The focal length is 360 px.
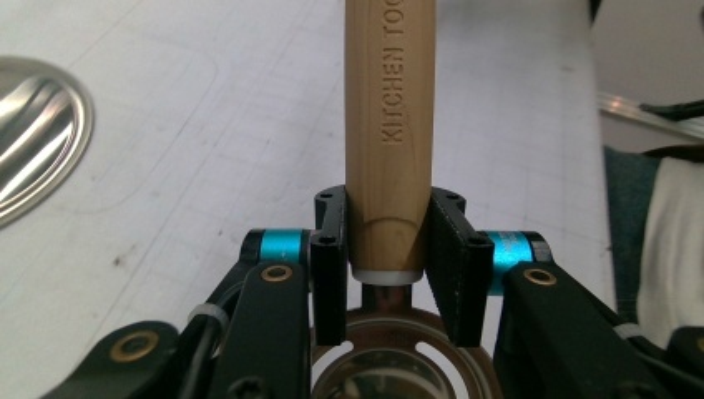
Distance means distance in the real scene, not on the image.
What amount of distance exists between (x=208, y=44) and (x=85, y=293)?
193 millimetres

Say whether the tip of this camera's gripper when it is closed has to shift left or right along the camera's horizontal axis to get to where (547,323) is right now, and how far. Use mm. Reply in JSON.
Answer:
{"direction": "right", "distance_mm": 22}

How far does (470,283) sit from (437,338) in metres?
0.03

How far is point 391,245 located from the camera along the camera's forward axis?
0.09 meters

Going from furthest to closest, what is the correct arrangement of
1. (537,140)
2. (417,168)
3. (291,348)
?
1. (537,140)
2. (417,168)
3. (291,348)

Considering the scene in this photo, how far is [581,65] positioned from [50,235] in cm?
39.0

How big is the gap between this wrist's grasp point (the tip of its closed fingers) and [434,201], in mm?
23

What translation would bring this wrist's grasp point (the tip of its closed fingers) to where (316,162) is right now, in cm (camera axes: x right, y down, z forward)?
(-3.2, -3.1, 11.4)

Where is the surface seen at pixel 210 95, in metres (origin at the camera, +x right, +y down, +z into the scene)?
(-0.098, -0.072, 0.248)

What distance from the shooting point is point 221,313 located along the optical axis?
0.07 m

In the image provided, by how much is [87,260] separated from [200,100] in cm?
12.0

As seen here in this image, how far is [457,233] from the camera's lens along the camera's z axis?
7.9cm

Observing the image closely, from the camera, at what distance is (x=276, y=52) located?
27.5cm

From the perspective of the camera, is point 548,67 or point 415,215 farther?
point 548,67

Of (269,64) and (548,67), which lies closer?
(269,64)

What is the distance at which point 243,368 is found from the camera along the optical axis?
4.8cm

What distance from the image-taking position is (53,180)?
0.20m

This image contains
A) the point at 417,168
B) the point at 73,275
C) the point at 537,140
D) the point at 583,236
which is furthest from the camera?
the point at 537,140

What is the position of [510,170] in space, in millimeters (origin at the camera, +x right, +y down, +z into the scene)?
(104, -19, 237)

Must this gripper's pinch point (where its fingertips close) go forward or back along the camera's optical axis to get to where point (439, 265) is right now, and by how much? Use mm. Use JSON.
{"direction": "back", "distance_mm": 25}

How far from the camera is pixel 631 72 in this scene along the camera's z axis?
45.10 inches

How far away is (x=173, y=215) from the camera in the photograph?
0.20 metres

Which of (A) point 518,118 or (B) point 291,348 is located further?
(A) point 518,118

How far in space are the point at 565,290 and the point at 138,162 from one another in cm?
23.0

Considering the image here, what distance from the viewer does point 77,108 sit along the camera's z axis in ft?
0.75

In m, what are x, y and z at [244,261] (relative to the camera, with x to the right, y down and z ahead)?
(-0.023, 0.013, 0.078)

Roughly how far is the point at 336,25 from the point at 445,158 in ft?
0.50
